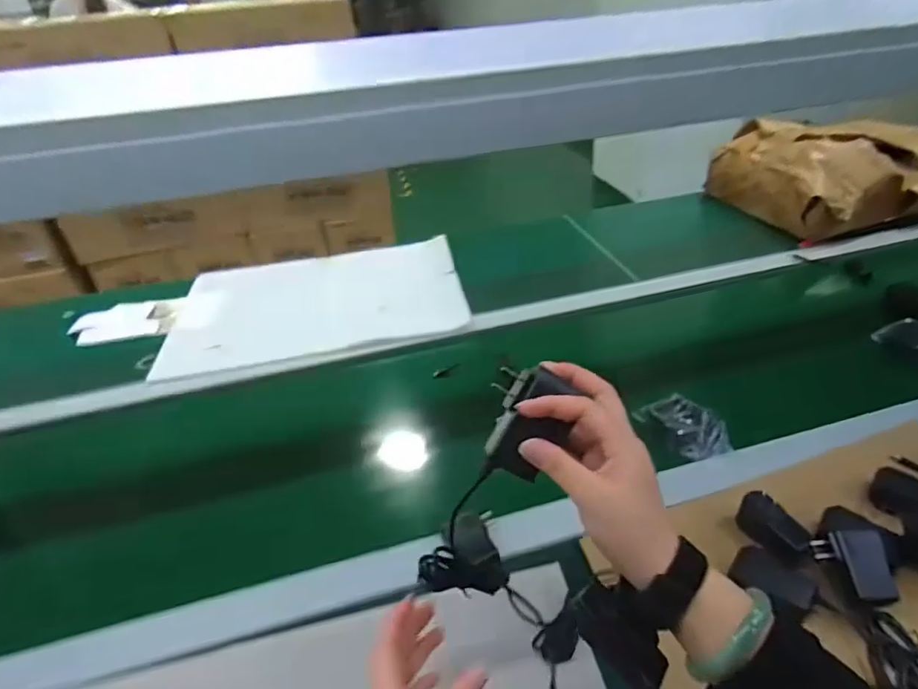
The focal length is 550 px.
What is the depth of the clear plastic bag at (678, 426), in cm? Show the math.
Endpoints: (633, 412), (732, 450)
Real size ≈ 14.2 cm
Size in pixels = √((732 − 633)² + (450 − 412)²) = 106 px
Distance = focal length × real size ÷ size in pixels = 550 × 14.2 ÷ 106 = 73.7 cm
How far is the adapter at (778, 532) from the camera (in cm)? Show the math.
Endpoints: (742, 498), (810, 556)
Real size ≈ 9.3 cm
Size in pixels = √((810 − 742)² + (556 − 498)²) = 89 px
Distance = focal length × real size ÷ size in pixels = 550 × 9.3 ÷ 89 = 57.5 cm
